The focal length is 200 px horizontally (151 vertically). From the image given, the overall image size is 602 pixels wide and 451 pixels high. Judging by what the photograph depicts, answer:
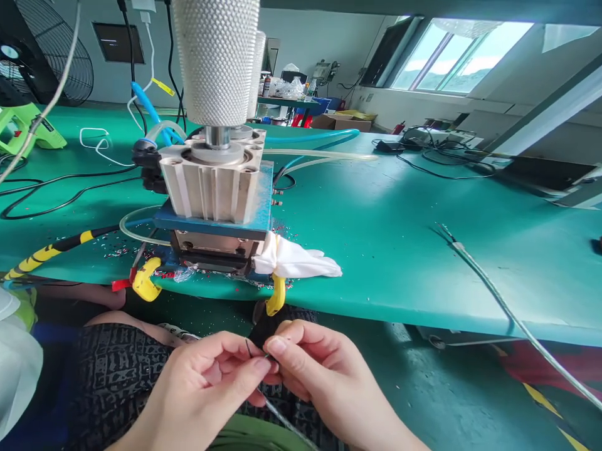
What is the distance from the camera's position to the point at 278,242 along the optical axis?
0.718 ft

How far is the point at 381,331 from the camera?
3.563 feet

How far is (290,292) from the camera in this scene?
261mm

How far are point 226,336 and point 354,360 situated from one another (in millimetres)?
114

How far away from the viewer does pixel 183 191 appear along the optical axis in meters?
0.101

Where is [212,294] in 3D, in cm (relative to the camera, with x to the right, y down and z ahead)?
(-11.1, 12.0, 23.4)

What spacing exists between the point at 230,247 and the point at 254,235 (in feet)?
0.181

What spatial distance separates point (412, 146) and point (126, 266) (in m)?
1.222

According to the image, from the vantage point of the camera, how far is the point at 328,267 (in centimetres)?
24.5

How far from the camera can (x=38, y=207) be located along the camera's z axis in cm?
23.8

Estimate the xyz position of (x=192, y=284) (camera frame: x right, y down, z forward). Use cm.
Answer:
(-13.6, 10.3, 22.7)

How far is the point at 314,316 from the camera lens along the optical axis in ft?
1.648

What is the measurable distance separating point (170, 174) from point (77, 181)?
0.471 metres

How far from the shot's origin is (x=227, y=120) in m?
0.088

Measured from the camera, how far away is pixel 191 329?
2.521 feet

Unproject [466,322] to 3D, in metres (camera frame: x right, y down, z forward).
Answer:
(0.195, 0.161, 0.322)

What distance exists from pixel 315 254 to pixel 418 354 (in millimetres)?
1187
